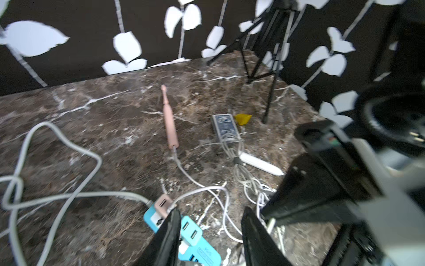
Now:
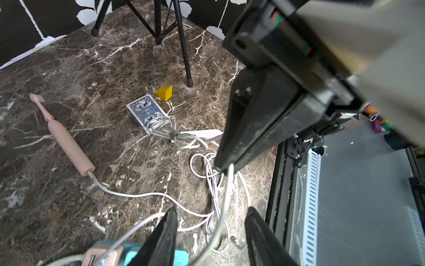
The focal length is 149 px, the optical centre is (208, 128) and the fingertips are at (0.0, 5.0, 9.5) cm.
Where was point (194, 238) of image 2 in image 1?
[227, 253]
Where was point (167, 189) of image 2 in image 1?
[219, 193]
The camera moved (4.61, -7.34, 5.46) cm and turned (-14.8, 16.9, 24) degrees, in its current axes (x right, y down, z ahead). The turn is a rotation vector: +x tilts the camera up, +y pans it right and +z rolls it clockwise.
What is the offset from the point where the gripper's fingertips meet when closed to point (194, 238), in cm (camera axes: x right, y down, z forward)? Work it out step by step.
Match in image 1: (227, 253)
Lens distortion: small
Corrected for the turn = (227, 253) rotated by (14.8, -16.9, -24) degrees = (218, 190)
Shift in y = 190 - 238 = -48 px
Pixels from centre = 190 - 128 = 62 px
Depth = (focal length × move down - pixels from centre × move ahead) / shift = (149 × (-7.34) - 62 × 5.46) / (-48) = (-1093.66 - 338.52) / (-48) = -1432.18 / (-48) = 29.8 cm
Right of the camera ≈ -2.8 cm
Down from the camera ≈ 20.5 cm
From the fingertips = (right, down, depth) - fingertips = (-2.8, 20.5, 29.8) - (0.0, 5.0, 9.5) = (-2.8, 15.5, 20.3) cm
Between the fingers? no
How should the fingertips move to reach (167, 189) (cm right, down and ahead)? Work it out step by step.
Match in image 1: (219, 193)
Lens distortion: small
Corrected for the turn = (219, 193) rotated by (14.8, -16.9, -24) degrees = (193, 151)
Shift in y = 151 - 189 = -38 px
Pixels from centre = 151 - 128 = 23 px
Depth = (focal length × move down - pixels from centre × move ahead) / shift = (149 × (-7.34) - 23 × 5.46) / (-38) = (-1093.66 - 125.58) / (-38) = -1219.24 / (-38) = 32.1 cm
Right of the camera ≈ -8.9 cm
Down from the camera ≈ 12.2 cm
From the fingertips = (right, down, depth) - fingertips = (-8.9, 12.2, 32.1) - (0.0, 5.0, 9.5) = (-8.9, 7.2, 22.6) cm
Between the fingers? no
